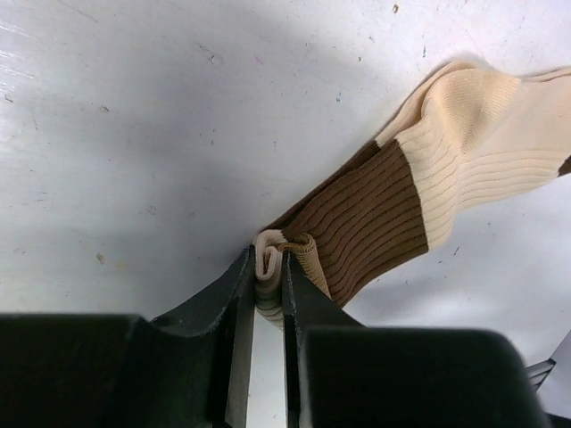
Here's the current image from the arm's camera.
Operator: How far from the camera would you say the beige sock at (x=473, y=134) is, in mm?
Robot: approximately 175 millimeters
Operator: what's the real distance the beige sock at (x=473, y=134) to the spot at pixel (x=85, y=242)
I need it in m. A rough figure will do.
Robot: approximately 0.18 meters
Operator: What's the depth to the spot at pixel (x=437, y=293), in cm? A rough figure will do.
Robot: approximately 26 centimeters
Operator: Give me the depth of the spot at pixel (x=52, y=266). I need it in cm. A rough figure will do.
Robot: approximately 11 centimeters
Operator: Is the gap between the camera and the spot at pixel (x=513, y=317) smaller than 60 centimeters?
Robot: yep
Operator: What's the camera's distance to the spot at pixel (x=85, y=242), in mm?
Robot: approximately 115 millimeters
